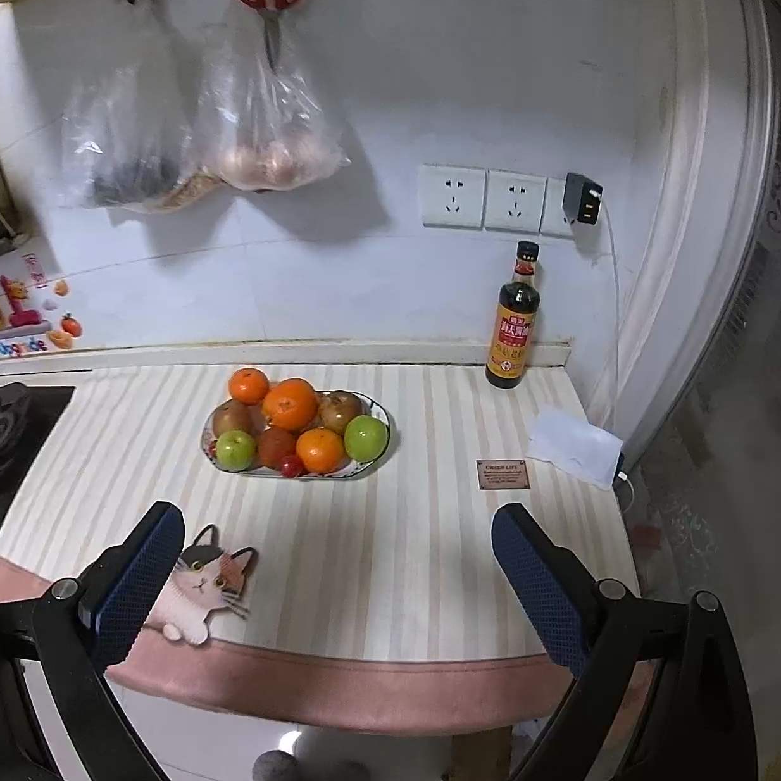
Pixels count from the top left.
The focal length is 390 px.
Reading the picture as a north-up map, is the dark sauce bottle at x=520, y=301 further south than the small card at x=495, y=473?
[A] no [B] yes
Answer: A
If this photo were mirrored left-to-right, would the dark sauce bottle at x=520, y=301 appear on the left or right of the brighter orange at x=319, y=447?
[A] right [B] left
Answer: B
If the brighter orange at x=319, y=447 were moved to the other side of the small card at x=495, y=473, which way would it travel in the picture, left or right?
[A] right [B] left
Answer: A
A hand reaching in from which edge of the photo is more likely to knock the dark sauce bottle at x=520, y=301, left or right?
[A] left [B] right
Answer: B
